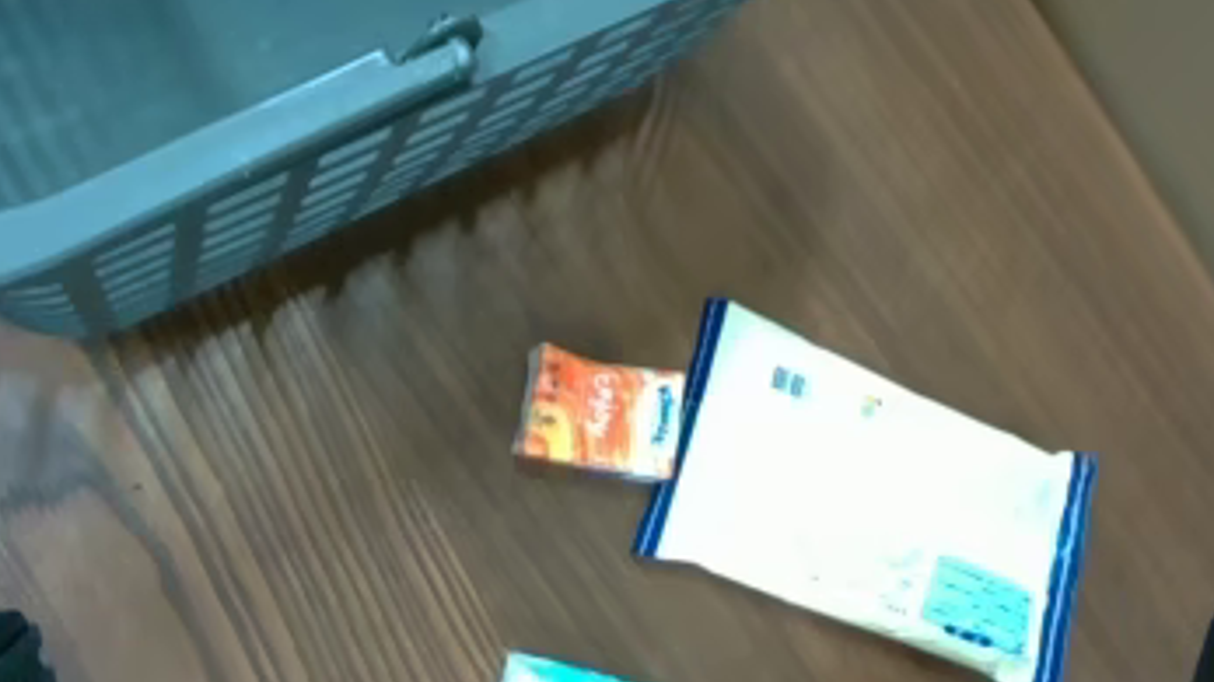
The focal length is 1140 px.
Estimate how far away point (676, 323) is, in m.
0.590
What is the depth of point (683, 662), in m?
0.540
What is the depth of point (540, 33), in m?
0.289
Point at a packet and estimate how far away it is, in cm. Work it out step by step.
Pixel: (851, 498)
Edges: (837, 618), (923, 399)
Size in pixels = √((923 - 837)² + (618 - 399)²) = 235 px
Actual size ≈ 12.1 cm
Distance from the camera = focal length · actual size / size in pixels = 1140 · 12.1 / 235 = 58.7 cm
